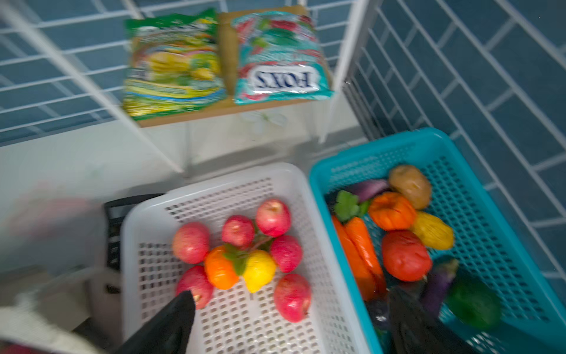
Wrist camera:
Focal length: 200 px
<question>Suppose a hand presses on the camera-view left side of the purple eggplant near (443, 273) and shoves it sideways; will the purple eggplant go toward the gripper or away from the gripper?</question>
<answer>Away from the gripper</answer>
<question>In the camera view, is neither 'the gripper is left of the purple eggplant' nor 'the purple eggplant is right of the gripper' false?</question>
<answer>Yes</answer>
